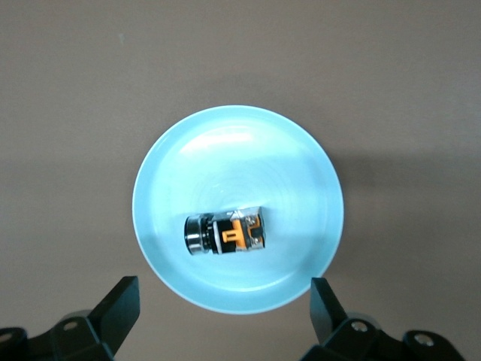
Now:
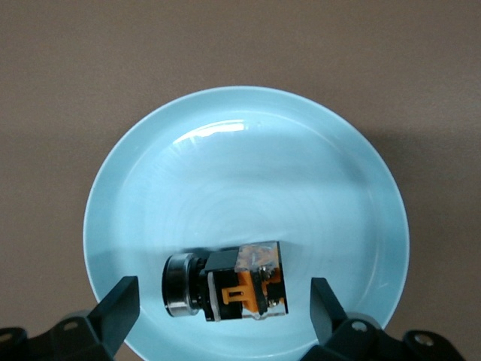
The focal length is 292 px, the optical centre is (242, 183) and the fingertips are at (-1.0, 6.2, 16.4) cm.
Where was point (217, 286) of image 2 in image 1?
[219, 231]
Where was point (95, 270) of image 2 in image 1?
[140, 230]
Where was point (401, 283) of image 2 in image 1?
[337, 241]
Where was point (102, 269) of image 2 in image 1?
[145, 229]
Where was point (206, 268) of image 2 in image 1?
[212, 220]
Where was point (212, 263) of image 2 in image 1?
[216, 218]
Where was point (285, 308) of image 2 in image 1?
[262, 244]
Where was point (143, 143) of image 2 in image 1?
[170, 143]
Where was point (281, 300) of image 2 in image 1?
[260, 238]
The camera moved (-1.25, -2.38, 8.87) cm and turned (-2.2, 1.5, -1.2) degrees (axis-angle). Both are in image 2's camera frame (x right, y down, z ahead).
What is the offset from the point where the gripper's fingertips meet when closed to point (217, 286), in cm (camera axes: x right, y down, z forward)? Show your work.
Same point in image 1: (219, 231)
Lens distortion: small
With the camera's turn undone = (219, 231) rotated by (2.2, -1.5, 1.2) degrees = (211, 219)
Parallax in y = 219 - 286 = -67 px
Pixels from centre = 219 - 183 = 36 px
Depth = (focal length * move down - pixels from centre * move ahead) / parallax = (292 * (-2.38) - 36 * 8.87) / (-67) = (-694.96 - 319.32) / (-67) = -1014.28 / (-67) = 15.1 cm
Right of the camera = (x - centre x) * depth / focal length = (217 - 242) * 15.1 / 292 = -1.3 cm
Down from the camera = (y - centre y) * depth / focal length = (286 - 183) * 15.1 / 292 = 5.3 cm
Offset = (right, down, depth) - fingertips = (-1.3, 5.3, 15.1) - (-1.0, 6.2, 16.4) = (-0.3, -0.9, -1.3) cm
If I closed now, would that point be between the fingertips? maybe
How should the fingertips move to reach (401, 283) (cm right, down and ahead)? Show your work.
Same point in image 1: (337, 241)
Lens distortion: small
With the camera's turn undone = (337, 241) rotated by (2.2, -1.5, 1.2) degrees = (327, 231)
Parallax in x = 327 - 401 = -74 px
Pixels from centre = 327 - 242 = 85 px
Depth = (focal length * move right - pixels from centre * move ahead) / parallax = (292 * (-1.25) - 85 * 8.87) / (-74) = (-365 - 753.95) / (-74) = -1118.95 / (-74) = 15.1 cm
Right of the camera = (x - centre x) * depth / focal length = (401 - 242) * 15.1 / 292 = 8.2 cm
Down from the camera = (y - centre y) * depth / focal length = (283 - 183) * 15.1 / 292 = 5.2 cm
Offset = (right, down, depth) - fingertips = (8.2, 5.2, 15.1) - (-1.0, 6.2, 16.4) = (9.2, -1.0, -1.3) cm
If I closed now, would that point be between the fingertips? no
